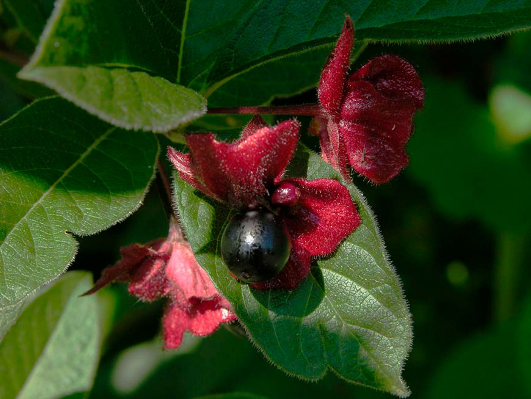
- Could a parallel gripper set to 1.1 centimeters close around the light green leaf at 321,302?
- no
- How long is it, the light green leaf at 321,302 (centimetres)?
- 4.6 centimeters
